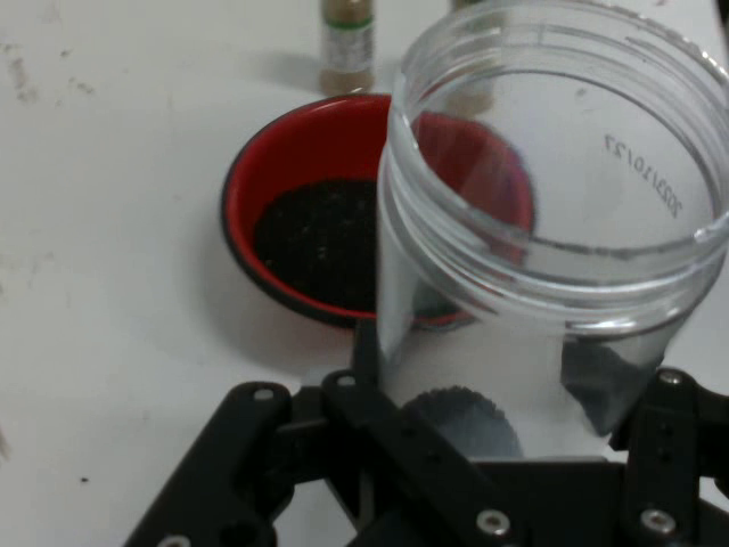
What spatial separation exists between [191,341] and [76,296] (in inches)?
2.70

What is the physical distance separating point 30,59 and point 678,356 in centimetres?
45.1

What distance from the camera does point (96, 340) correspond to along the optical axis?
1.148 feet

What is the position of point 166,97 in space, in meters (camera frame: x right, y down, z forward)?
(-0.132, -0.117, 0.461)

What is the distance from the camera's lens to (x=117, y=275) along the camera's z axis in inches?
14.72

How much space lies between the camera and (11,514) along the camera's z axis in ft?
0.981

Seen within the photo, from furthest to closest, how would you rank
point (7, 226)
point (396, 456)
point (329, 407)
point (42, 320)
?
point (7, 226) > point (42, 320) > point (329, 407) > point (396, 456)

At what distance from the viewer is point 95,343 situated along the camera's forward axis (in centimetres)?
34.9

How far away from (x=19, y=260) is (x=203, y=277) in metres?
0.100

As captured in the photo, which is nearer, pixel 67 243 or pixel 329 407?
pixel 329 407

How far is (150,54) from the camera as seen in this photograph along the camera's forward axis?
1.600 feet

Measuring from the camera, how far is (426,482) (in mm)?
104

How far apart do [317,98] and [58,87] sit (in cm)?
17.1

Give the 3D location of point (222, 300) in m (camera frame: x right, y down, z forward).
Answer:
(-0.076, 0.015, 0.367)

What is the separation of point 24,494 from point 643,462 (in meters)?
0.280

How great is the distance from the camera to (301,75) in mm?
481

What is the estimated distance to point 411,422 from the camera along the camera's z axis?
12.1 cm

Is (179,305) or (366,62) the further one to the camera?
(366,62)

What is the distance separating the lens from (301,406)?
146mm

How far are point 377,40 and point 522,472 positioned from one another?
0.441m

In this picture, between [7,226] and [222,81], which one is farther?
[222,81]

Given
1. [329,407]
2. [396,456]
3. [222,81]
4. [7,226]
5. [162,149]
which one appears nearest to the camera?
[396,456]

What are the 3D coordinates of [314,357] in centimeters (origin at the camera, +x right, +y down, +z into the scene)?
(-2.5, 4.3, 34.8)
